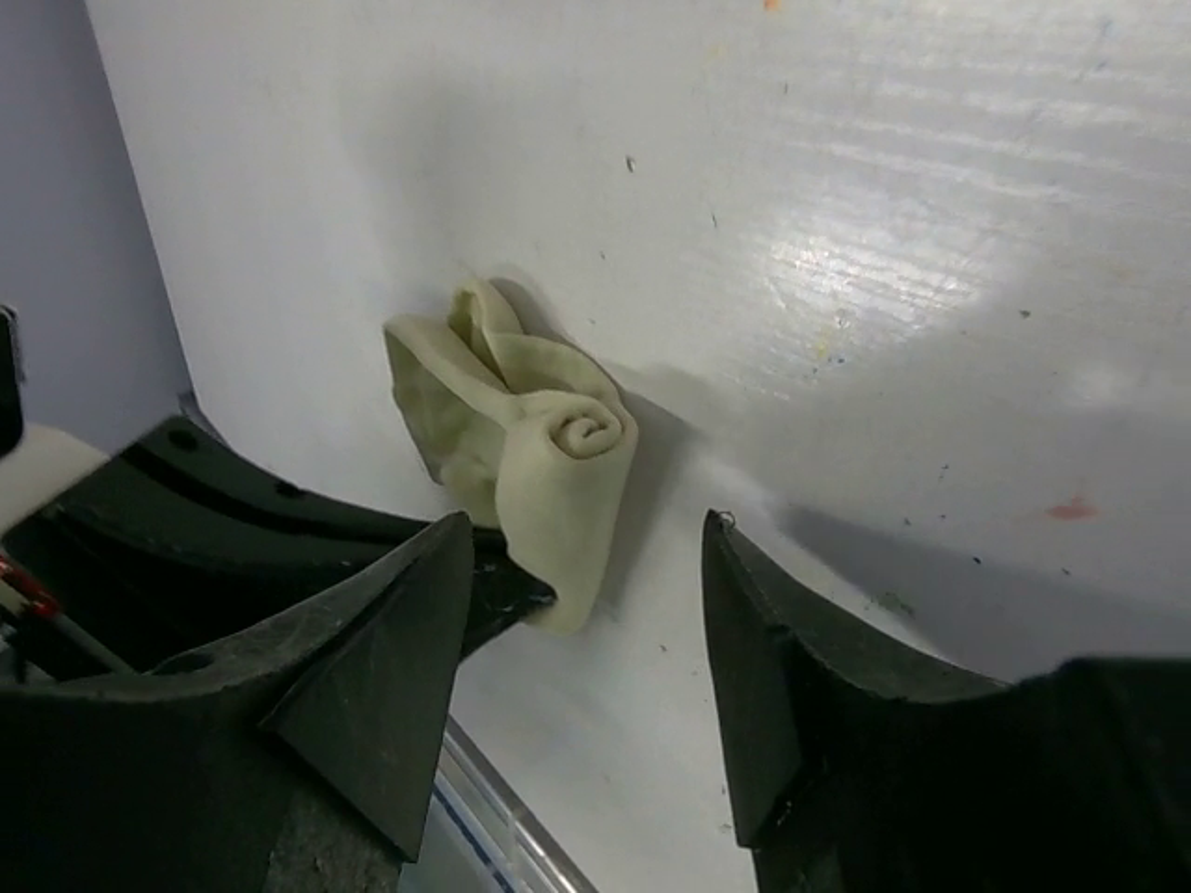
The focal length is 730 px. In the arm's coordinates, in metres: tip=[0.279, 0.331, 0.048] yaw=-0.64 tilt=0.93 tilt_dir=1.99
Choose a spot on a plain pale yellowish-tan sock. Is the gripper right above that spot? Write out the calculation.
Plain pale yellowish-tan sock: pixel (518, 423)
Where the gripper would land: (700, 479)
Offset right in the image ≈ -0.035 m
Offset up in the image ≈ 0.009 m
Image right, in the arm's axes = (cos(yaw), sin(yaw)) = (cos(-0.64), sin(-0.64)) = (0.802, -0.597)
Image up, in the arm's axes = (-sin(yaw), cos(yaw)) = (0.597, 0.802)
Move = offset right × image right + offset up × image up = -0.035 × (0.802, -0.597) + 0.009 × (0.597, 0.802) = (-0.023, 0.028) m
Target = tip + move = (0.279, 0.331) + (-0.023, 0.028) = (0.256, 0.359) m
Length of the move = √((-0.023)² + 0.028²) = 0.036 m
Lined up (within 0.02 m)? 0.036 ≥ 0.02, so no
